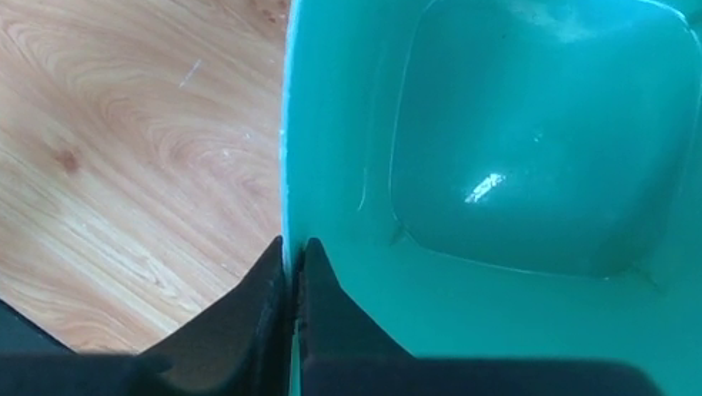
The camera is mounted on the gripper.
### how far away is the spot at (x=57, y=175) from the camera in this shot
around 40.2 cm

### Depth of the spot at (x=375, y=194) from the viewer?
around 34.5 cm

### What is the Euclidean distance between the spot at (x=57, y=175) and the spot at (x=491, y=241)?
around 28.4 cm

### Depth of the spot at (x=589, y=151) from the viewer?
around 33.9 cm

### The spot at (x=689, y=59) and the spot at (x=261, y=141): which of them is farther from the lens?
the spot at (x=261, y=141)

